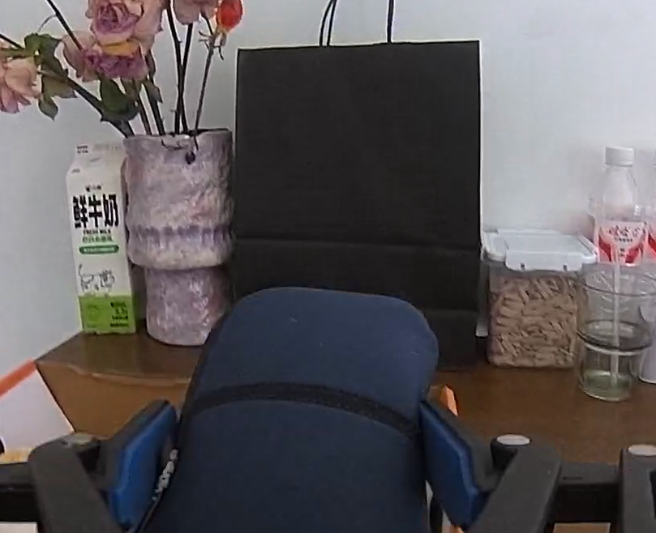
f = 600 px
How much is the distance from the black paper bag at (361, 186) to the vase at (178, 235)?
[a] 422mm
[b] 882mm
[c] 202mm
[c]
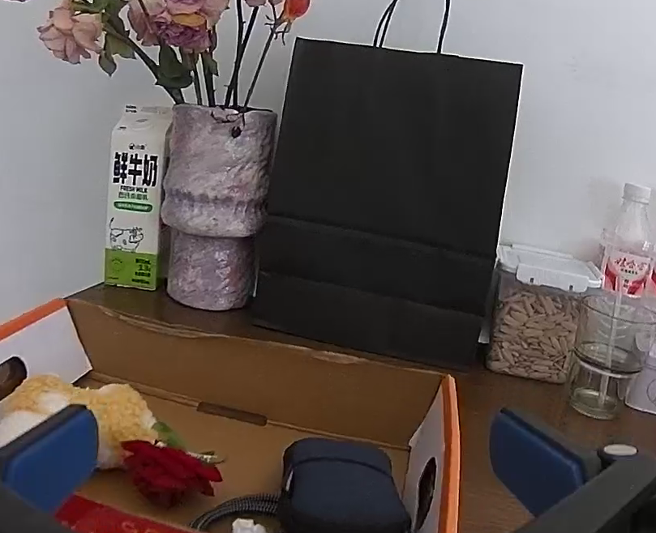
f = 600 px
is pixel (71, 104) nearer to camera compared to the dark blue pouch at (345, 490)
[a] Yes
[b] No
[b]
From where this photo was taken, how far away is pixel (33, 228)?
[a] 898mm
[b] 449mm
[a]
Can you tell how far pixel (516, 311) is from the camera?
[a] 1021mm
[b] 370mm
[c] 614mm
[c]
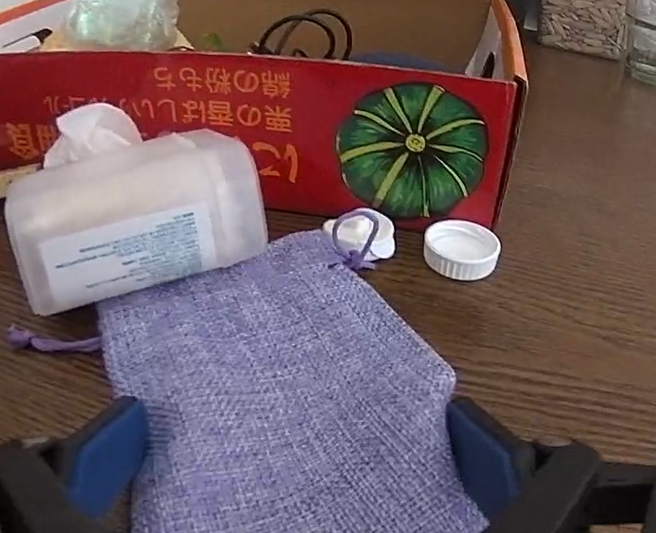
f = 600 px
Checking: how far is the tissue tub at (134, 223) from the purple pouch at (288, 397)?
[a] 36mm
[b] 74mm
[b]
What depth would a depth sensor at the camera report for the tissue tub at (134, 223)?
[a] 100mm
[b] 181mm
[b]
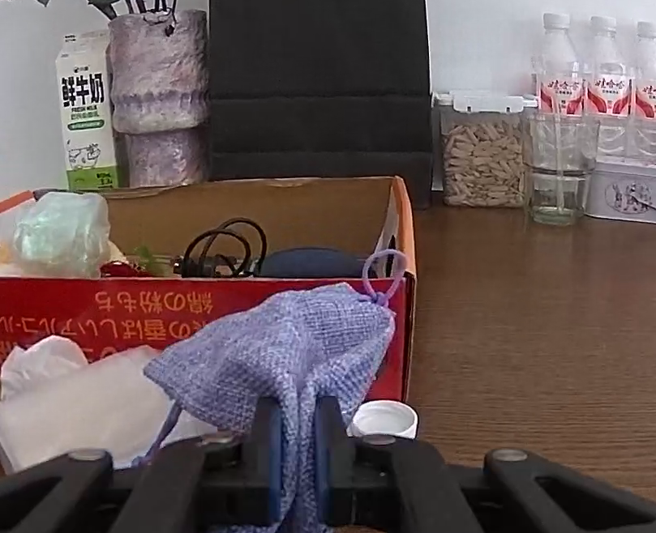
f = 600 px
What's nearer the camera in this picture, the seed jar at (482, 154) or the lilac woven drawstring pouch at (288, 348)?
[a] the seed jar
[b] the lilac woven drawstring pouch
[b]
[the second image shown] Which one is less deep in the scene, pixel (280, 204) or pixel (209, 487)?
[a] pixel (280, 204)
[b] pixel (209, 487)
[b]
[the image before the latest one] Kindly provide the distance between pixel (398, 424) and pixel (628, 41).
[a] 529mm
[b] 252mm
[a]
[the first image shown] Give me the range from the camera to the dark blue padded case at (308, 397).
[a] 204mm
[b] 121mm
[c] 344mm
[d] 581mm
[b]
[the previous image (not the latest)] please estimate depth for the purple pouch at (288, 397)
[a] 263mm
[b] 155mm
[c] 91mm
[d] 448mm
[b]
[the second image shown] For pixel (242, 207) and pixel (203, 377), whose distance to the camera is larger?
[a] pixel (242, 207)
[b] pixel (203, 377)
[a]
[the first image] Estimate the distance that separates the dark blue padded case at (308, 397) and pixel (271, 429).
11mm
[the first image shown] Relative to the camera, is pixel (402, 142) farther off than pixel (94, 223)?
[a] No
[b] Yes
[a]
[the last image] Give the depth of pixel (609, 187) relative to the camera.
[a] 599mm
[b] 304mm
[a]
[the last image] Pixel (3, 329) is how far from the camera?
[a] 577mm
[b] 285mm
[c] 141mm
[b]
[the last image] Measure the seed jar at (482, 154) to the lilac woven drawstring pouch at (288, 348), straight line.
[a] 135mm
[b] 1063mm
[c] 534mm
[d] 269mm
[c]
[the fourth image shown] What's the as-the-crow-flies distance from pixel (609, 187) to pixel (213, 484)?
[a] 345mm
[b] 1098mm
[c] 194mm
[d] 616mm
[d]
